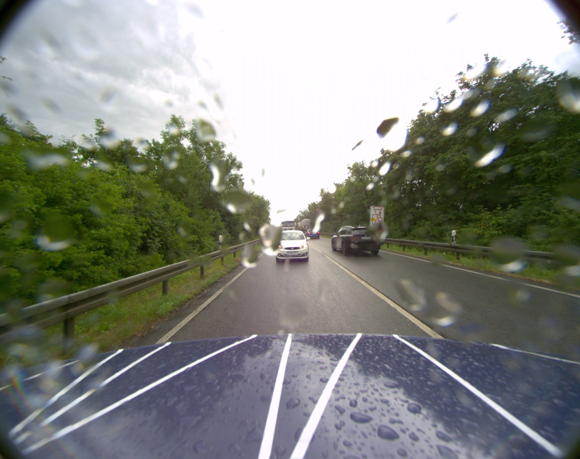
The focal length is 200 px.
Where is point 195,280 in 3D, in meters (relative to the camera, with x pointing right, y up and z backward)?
(-3.15, -1.59, -6.70)

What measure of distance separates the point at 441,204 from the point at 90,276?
1835cm

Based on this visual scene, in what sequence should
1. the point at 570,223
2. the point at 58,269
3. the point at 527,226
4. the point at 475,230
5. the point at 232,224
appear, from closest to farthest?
the point at 58,269 < the point at 570,223 < the point at 527,226 < the point at 475,230 < the point at 232,224

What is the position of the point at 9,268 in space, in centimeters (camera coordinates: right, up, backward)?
(-411, -53, -297)

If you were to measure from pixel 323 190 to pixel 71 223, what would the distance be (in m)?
46.7

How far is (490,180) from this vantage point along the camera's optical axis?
11.4 m

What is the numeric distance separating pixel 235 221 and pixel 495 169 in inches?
853

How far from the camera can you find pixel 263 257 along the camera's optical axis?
12.5 m

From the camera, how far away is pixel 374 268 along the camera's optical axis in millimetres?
8185

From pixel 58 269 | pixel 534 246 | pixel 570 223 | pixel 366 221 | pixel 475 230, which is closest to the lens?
pixel 58 269

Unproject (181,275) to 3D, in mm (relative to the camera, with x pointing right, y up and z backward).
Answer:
(-2770, -1107, -5136)

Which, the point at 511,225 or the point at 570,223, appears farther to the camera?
the point at 511,225

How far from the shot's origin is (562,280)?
19.1 ft

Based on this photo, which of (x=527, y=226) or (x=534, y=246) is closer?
(x=534, y=246)

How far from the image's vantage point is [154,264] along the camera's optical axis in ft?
21.0

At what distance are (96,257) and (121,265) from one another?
6.19 ft

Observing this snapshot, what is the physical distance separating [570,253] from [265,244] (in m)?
19.4

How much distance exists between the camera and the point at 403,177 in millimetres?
16013

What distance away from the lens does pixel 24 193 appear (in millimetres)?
4151

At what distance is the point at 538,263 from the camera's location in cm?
560

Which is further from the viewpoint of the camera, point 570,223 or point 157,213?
point 157,213

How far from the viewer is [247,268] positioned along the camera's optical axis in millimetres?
8871

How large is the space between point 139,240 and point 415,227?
17.3 m
